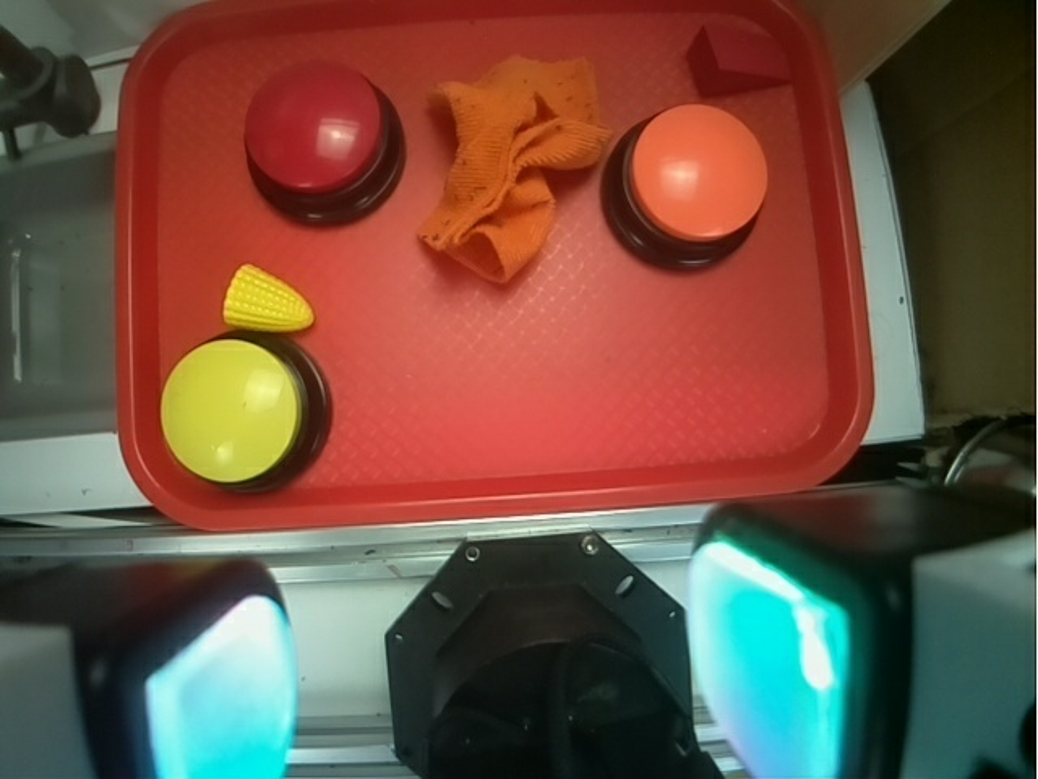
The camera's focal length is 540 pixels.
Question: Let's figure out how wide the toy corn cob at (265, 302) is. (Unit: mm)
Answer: 29

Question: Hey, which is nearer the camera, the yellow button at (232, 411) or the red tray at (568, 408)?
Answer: yellow button

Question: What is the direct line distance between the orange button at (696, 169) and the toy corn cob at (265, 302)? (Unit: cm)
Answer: 22.7

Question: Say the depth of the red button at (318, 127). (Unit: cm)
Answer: 26.2

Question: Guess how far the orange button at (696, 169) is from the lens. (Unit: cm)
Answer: 26.0

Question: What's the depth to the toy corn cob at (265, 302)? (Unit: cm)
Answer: 27.0

